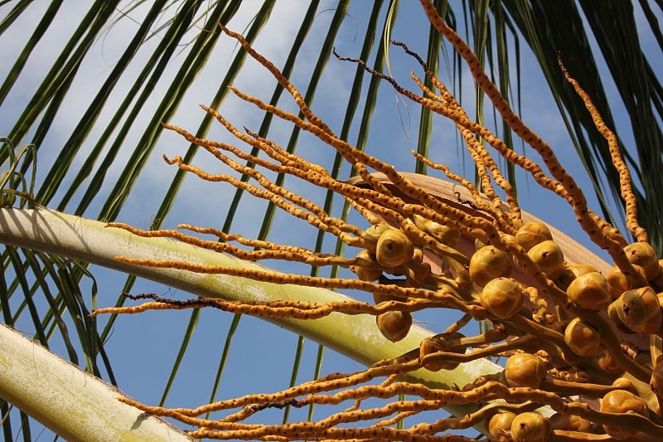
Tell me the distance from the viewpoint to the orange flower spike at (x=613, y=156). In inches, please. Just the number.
49.5

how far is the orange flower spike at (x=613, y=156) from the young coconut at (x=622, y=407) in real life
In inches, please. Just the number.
10.9

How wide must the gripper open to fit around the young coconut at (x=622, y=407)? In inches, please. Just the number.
1.6

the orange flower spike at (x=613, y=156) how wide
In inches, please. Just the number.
0.3

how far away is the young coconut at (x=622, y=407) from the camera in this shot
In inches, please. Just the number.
43.3

